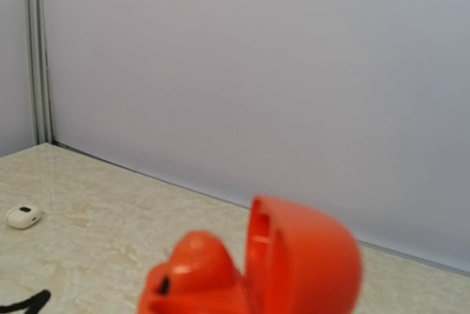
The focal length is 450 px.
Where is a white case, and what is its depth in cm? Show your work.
Pixel: (23, 217)
Edges: (5, 216), (42, 216)
Size in pixels = 42 - 5 = 37 px
True size ≈ 5.5 cm
Depth = focal length · true size / size in pixels = 450 · 5.5 / 37 = 66.9 cm
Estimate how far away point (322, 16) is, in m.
0.60
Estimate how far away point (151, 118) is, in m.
0.83
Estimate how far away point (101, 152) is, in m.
0.94
